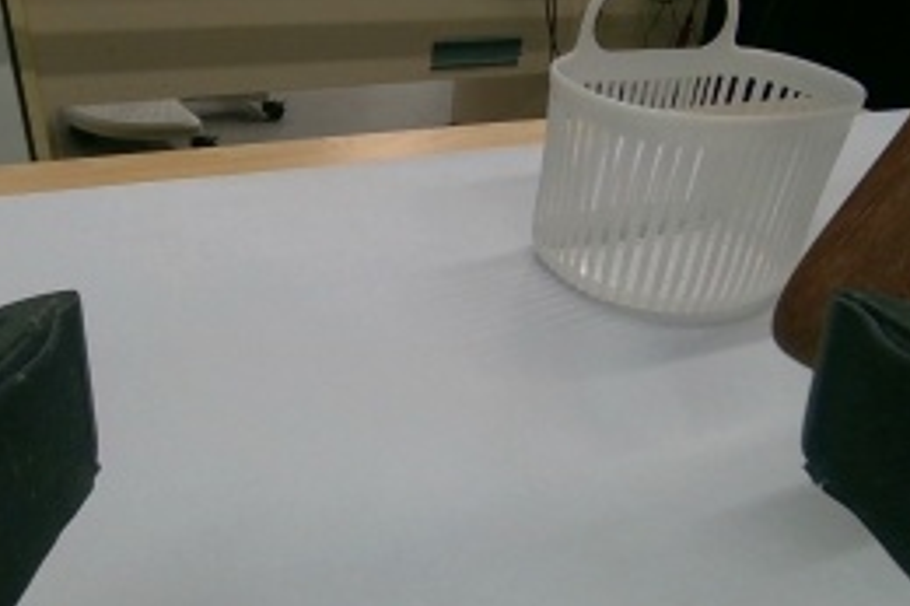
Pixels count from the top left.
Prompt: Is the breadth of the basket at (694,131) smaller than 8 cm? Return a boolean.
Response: False

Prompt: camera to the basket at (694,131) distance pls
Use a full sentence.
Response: The basket at (694,131) is at a depth of 28.7 cm.

